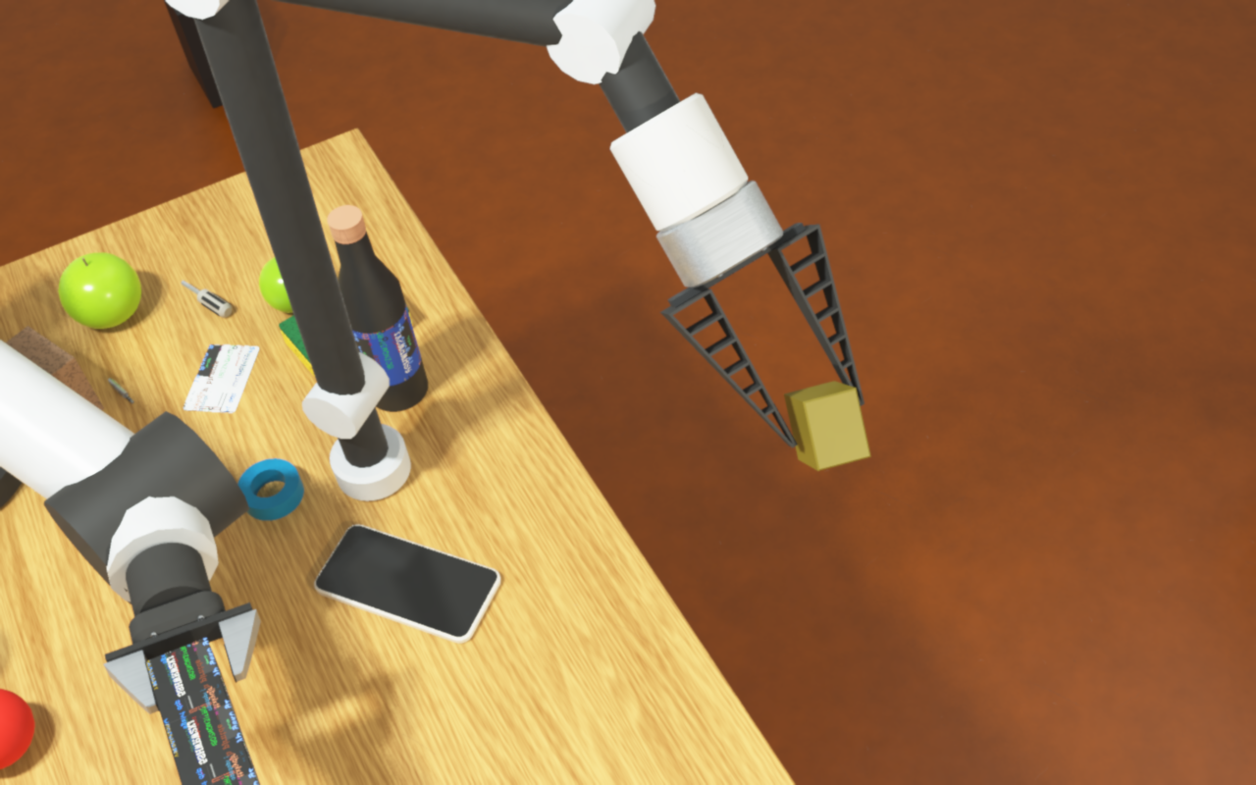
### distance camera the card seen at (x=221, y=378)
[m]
About 1.36 m

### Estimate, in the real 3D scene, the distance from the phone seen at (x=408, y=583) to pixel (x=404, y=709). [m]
About 0.12 m

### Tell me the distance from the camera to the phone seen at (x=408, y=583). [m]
About 1.18 m

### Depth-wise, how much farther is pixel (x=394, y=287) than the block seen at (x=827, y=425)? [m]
About 0.31 m

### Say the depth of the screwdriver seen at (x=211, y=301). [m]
About 1.41 m

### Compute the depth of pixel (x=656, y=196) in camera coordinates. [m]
About 0.88 m

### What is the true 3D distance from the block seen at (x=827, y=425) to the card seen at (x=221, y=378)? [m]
About 0.71 m

